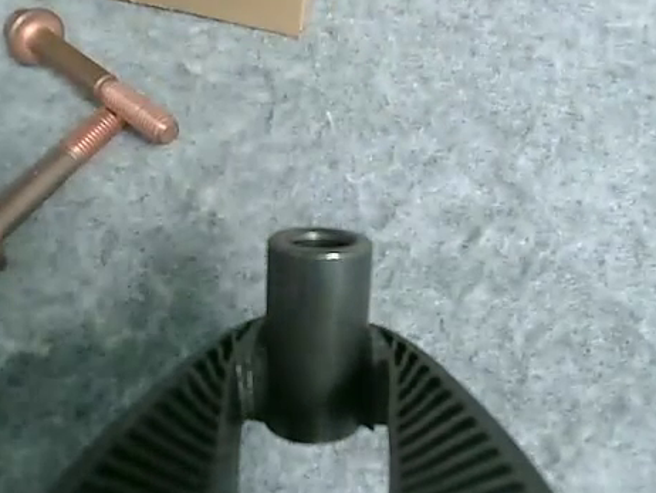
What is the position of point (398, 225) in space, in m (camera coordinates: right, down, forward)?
(0.023, -0.007, 0.206)

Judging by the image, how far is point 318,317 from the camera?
0.366 ft

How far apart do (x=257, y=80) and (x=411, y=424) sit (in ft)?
0.533

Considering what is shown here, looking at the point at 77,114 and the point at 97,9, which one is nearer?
the point at 77,114

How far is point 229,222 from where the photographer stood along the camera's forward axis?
7.89 inches

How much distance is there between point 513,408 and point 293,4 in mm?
156

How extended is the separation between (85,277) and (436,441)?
127 millimetres

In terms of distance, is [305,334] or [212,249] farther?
[212,249]

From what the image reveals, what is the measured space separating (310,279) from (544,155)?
14.7 centimetres

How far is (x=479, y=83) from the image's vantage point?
0.791 ft

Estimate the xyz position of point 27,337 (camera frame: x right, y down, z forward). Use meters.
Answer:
(-0.081, 0.024, 0.177)

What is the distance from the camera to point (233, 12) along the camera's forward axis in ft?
0.781

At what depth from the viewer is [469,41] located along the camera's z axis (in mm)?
252

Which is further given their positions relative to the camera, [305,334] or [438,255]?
[438,255]

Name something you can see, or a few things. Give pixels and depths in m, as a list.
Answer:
- bolts (27,192): 0.193 m
- black sleeve (318,317): 0.111 m

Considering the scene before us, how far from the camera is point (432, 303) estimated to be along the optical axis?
0.635 ft

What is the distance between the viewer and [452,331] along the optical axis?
190 millimetres

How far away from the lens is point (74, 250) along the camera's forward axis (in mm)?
191
